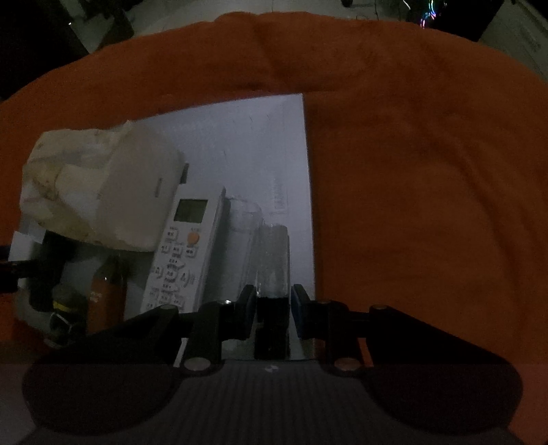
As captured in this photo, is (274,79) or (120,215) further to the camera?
(274,79)

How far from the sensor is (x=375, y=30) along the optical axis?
0.25 metres

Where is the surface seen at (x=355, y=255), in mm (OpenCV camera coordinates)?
(65, 19, 201)

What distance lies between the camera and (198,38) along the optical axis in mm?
268

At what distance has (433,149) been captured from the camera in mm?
219

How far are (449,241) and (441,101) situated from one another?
0.561 feet

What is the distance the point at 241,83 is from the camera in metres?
0.25

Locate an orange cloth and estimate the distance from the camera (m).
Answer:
(428, 171), 0.215 m

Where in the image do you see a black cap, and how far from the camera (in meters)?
(272, 311), 0.128 meters

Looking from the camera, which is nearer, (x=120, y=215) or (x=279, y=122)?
(x=120, y=215)

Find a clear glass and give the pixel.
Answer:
[240, 246]

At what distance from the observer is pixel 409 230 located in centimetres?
20.3

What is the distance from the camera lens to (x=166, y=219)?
7.24 inches

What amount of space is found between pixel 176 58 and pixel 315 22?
7.74 inches

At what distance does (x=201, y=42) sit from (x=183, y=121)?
0.16 metres

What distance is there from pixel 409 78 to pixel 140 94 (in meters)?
0.33

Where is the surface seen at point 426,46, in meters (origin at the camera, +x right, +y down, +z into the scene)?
(0.216, -0.264, 0.241)

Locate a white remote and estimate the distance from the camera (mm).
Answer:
[185, 246], 170 mm

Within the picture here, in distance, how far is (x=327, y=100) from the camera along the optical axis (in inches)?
9.23

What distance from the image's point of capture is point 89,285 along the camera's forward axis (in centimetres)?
19.3

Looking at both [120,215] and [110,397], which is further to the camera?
[120,215]
